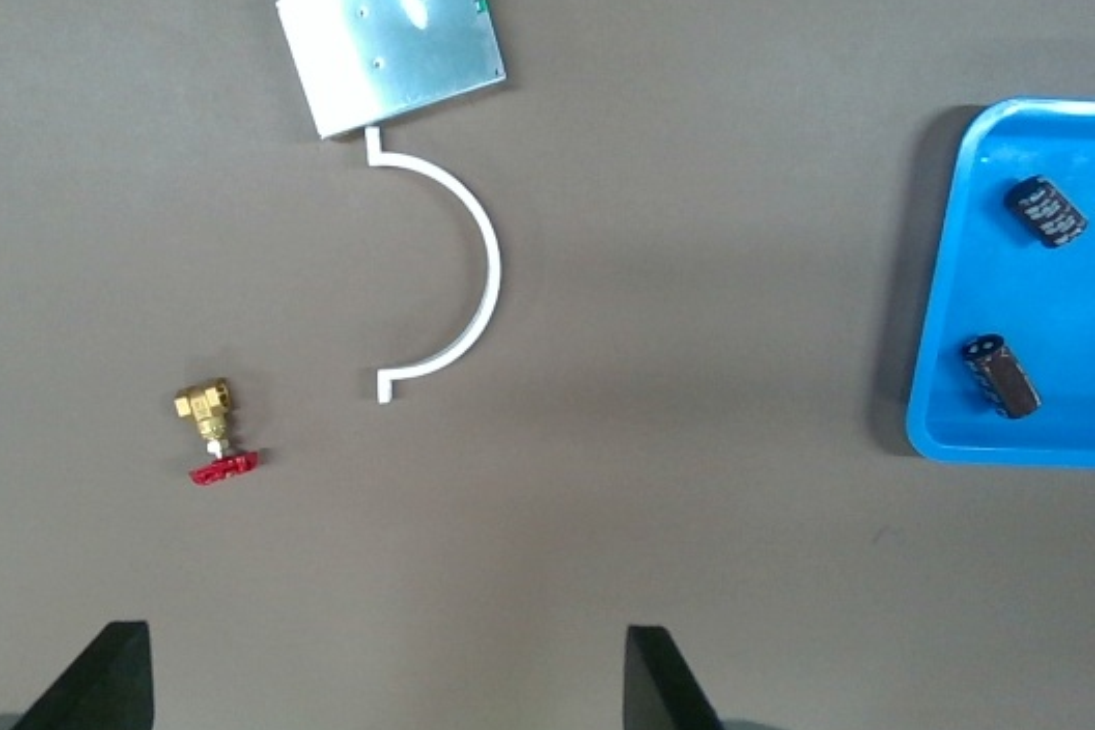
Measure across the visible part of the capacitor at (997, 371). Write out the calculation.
Physical size ≈ 6.8 cm
Edges: (977, 339), (1026, 416)
Size in pixels = √((1026 − 977)² + (416 − 339)²) = 91 px
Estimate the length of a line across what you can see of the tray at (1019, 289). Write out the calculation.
Physical size ≈ 26.4 cm
Edges: (1000, 104), (1000, 463)
Size in pixels = 463 − 104 = 359 px
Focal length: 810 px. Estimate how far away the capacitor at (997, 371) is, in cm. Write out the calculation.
Depth = focal length × physical size ÷ size in pixels = 810 × 6.8 ÷ 91 = 60.5 cm
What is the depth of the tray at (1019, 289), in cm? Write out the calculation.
Depth = focal length × physical size ÷ size in pixels = 810 × 26.4 ÷ 359 = 59.6 cm
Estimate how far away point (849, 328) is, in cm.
61.1
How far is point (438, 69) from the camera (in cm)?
52.8
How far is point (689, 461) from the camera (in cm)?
63.6
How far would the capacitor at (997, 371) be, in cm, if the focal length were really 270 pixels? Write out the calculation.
Depth = focal length × physical size ÷ size in pixels = 270 × 6.8 ÷ 91 = 20.2 cm
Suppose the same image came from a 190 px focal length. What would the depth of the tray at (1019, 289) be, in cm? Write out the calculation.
Depth = focal length × physical size ÷ size in pixels = 190 × 26.4 ÷ 359 = 14.0 cm
